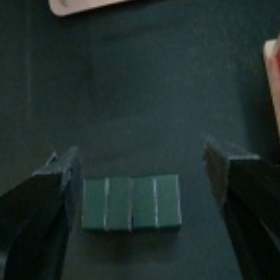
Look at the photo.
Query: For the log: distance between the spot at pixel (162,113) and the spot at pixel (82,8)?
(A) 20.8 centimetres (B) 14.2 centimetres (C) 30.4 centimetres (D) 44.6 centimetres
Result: (B) 14.2 centimetres
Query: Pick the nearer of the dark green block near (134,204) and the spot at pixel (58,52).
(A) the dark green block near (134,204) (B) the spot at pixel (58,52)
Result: (A) the dark green block near (134,204)
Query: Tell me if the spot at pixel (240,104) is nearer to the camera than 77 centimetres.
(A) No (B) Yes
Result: (B) Yes
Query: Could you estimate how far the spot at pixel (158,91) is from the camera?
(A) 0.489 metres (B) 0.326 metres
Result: (B) 0.326 metres
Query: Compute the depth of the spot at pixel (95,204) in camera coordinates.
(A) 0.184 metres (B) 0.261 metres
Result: (B) 0.261 metres
